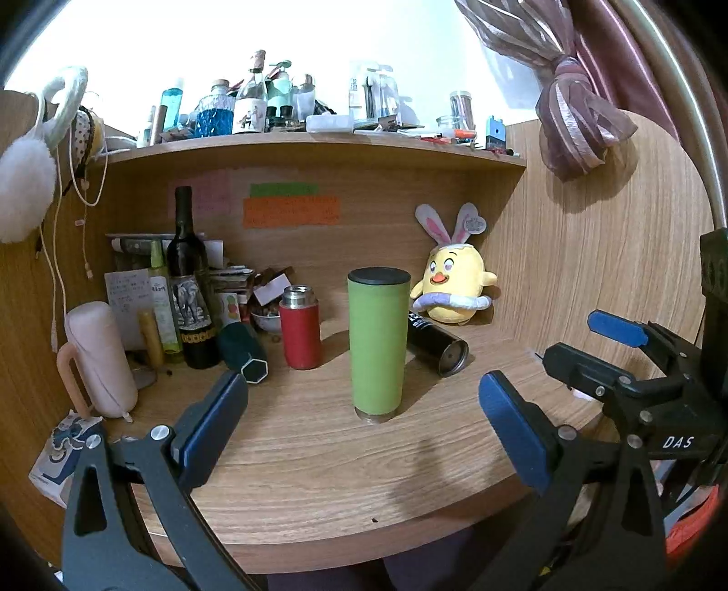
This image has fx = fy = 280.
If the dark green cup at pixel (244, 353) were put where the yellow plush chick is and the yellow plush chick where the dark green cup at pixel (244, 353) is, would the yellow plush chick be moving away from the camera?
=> No.
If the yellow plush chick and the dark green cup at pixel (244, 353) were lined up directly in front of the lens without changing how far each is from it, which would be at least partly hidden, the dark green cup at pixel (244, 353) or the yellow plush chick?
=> The yellow plush chick.
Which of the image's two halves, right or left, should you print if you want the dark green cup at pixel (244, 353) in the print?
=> Left.
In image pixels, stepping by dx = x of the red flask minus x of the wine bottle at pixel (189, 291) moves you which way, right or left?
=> Right.
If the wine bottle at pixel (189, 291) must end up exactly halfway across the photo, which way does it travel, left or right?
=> Right.
